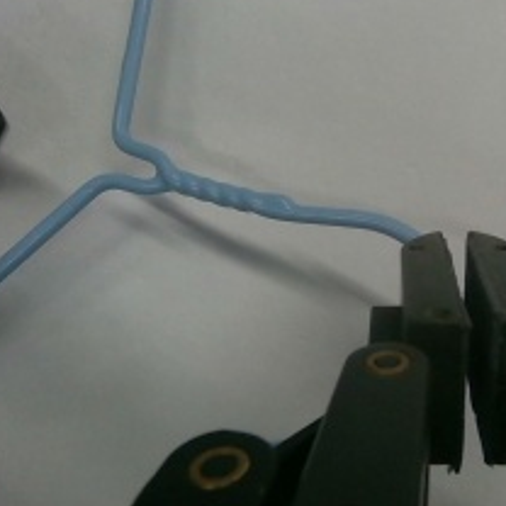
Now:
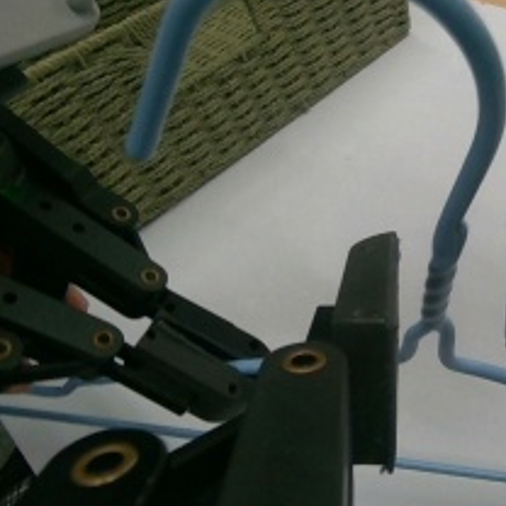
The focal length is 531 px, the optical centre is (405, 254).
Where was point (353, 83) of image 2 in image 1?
out of view
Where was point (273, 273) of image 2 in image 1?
out of view
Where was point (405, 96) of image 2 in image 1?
out of view
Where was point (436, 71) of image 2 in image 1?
out of view
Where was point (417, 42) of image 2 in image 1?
out of view
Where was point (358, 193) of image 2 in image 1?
out of view
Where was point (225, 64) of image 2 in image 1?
out of view
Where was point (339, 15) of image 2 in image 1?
out of view
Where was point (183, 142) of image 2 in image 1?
out of view
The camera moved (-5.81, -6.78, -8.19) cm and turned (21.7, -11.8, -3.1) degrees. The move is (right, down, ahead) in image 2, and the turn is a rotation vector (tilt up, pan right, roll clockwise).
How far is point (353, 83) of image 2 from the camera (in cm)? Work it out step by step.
Match in image 1: out of view, so can't triangulate
Estimated depth ≈ 44.4 cm
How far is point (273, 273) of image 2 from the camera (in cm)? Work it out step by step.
Match in image 1: out of view, so can't triangulate
Estimated depth ≈ 33.2 cm
